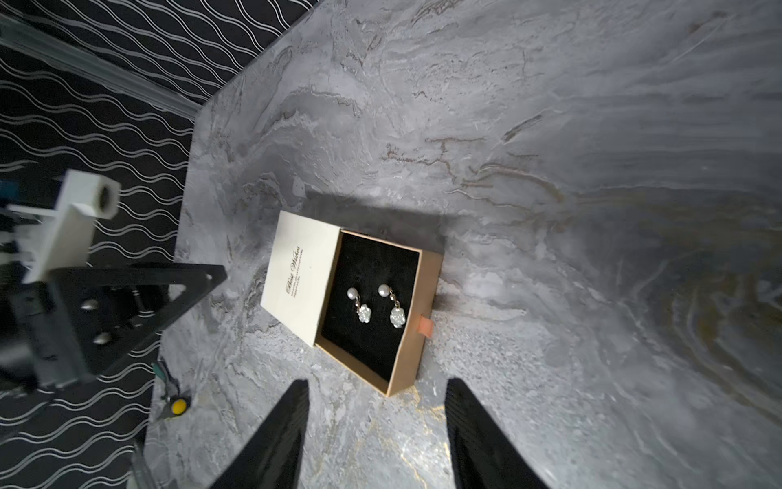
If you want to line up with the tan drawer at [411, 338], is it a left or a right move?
Right, no doubt.
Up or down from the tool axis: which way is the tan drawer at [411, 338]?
It's down in the gripper's frame.
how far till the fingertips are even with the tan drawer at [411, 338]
It's 2.6 in.
